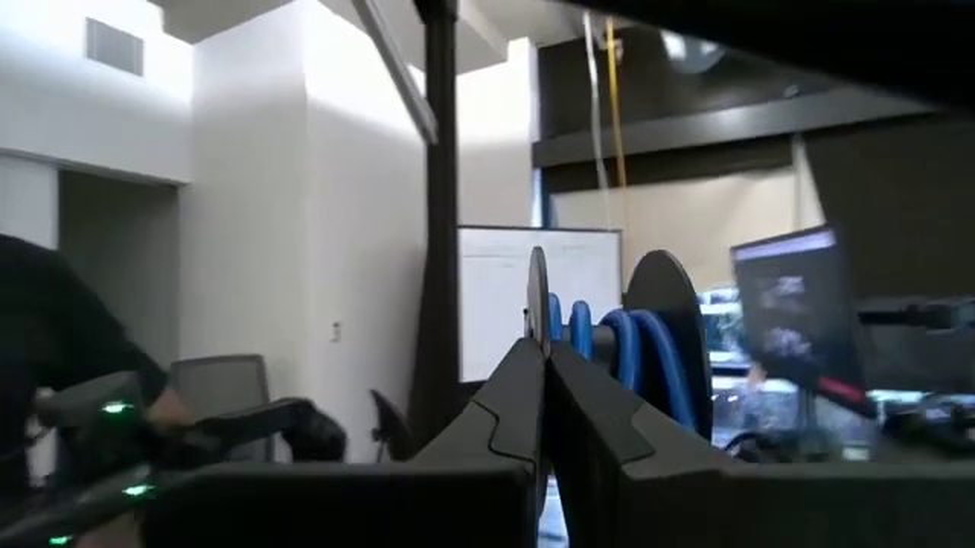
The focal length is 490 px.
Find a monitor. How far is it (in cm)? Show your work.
Location: (789, 276)
Edges: (784, 236), (812, 391)
Apparent size = √((812 - 784)² + (391 - 236)²) = 158 px
Real size ≈ 31.3 cm
Depth = focal length · real size / apparent size = 490 · 31.3 / 158 = 97.1 cm
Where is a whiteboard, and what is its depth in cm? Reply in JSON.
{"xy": [584, 259], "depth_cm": 328.2}
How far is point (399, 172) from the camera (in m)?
3.30
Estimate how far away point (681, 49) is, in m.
2.04
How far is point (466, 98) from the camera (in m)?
3.57
